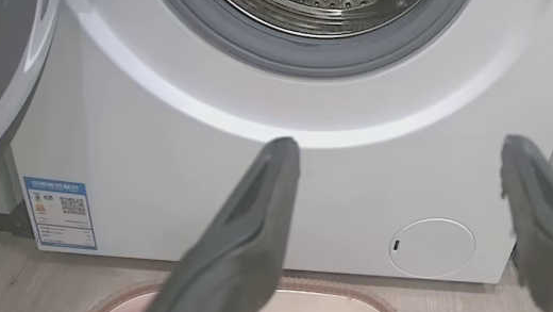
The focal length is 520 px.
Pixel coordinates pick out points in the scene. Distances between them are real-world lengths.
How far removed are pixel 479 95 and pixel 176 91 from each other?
0.32m

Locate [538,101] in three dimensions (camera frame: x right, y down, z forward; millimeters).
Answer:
(276, -55, 516)

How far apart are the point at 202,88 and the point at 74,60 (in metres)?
0.12

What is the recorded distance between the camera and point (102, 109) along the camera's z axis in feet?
1.97

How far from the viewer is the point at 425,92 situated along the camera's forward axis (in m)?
0.55

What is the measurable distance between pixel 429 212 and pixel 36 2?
462 millimetres

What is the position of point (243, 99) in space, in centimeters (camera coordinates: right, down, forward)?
(-3.4, -6.1, 58.9)

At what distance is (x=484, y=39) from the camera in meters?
0.50

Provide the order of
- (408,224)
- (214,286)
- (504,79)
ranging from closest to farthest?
1. (214,286)
2. (504,79)
3. (408,224)

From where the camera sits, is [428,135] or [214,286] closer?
[214,286]

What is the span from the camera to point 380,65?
538 millimetres

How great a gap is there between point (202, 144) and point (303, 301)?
0.20 metres

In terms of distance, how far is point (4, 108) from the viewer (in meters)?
0.34

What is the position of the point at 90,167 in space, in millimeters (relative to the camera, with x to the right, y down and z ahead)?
(-198, 10, 654)

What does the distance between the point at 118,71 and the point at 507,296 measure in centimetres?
57.9

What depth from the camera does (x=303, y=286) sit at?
551 mm

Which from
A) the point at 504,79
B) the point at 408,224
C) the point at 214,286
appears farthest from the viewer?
the point at 408,224

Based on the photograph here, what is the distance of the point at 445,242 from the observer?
663 millimetres

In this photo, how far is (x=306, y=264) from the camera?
0.72 metres

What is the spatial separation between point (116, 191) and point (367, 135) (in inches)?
11.63

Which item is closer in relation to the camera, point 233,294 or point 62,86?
point 233,294

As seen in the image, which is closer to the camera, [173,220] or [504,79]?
[504,79]

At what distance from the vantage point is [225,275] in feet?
0.28
